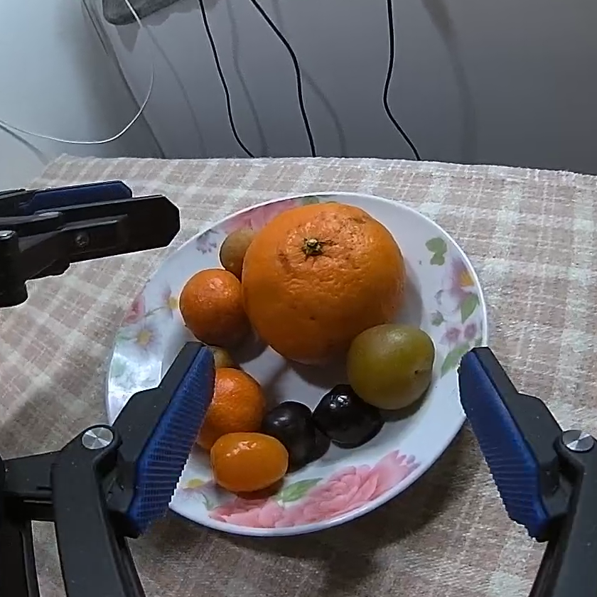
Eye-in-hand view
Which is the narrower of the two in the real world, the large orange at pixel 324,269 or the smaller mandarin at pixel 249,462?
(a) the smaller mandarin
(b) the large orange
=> a
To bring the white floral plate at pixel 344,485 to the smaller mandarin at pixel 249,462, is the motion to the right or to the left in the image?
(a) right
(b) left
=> b
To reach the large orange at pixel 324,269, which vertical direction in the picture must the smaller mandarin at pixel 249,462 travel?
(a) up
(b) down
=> a
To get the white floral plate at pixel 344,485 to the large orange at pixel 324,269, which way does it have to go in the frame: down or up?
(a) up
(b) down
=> a
